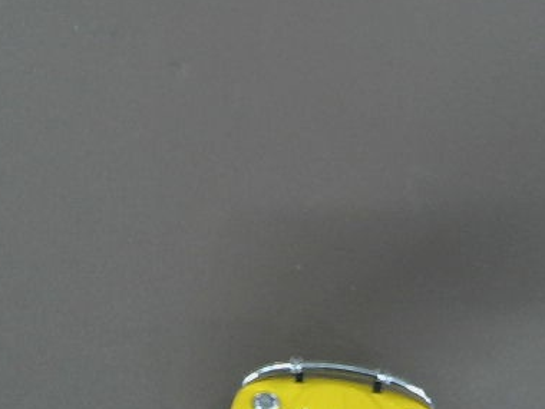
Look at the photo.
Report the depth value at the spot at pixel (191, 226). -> 173 millimetres
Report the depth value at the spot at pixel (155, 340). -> 169 millimetres
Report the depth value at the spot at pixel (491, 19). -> 183 millimetres
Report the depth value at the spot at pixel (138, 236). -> 172 millimetres
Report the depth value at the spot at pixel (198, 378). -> 168 millimetres
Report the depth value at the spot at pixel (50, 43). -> 177 millimetres
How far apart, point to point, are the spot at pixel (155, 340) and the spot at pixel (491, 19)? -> 125 millimetres
